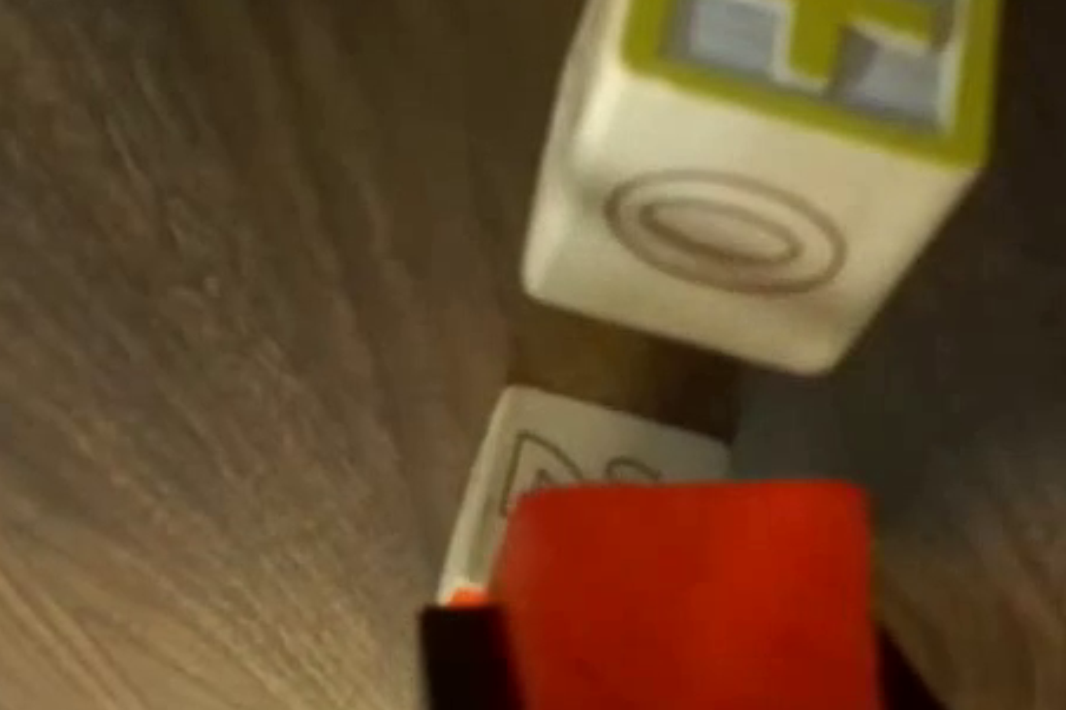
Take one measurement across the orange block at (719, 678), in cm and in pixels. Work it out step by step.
Real size ≈ 3.1 cm
Edge pixels: (521, 695), (875, 666)
Size in pixels = √((875 - 521)² + (695 - 666)²) = 355 px
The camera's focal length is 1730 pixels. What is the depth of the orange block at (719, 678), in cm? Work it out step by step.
Depth = focal length × real size / size in pixels = 1730 × 3.1 / 355 = 15.1 cm
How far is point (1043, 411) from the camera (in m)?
0.202
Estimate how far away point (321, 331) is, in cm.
22.7
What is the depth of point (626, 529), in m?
0.155
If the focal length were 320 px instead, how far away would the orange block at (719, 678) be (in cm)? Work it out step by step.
Depth = focal length × real size / size in pixels = 320 × 3.1 / 355 = 2.8 cm
